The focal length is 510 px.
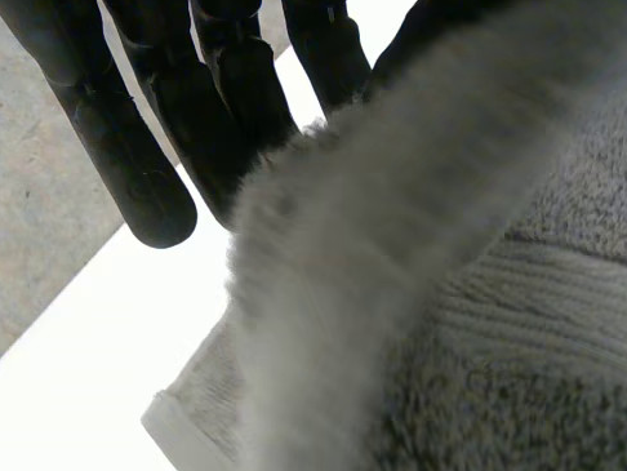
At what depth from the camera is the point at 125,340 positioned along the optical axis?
383 millimetres

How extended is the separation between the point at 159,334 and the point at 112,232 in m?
0.28

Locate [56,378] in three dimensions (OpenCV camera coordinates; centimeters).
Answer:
(-20.9, 11.7, 40.2)

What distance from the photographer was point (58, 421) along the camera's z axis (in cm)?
34.5

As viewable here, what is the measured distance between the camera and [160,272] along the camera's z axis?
440 millimetres

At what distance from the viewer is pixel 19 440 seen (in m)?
0.36

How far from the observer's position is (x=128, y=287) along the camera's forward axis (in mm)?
456

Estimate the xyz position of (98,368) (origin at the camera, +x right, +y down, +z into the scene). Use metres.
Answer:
(-0.160, 0.099, 0.371)

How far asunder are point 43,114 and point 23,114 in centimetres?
1.9

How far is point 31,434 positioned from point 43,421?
11 mm

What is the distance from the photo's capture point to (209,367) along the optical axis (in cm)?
23.5

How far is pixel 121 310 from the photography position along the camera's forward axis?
0.43 meters

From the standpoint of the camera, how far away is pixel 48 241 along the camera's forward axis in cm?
56.6

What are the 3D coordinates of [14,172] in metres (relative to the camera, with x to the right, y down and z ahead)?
(-0.326, -0.069, 0.541)

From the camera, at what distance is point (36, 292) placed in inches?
22.18
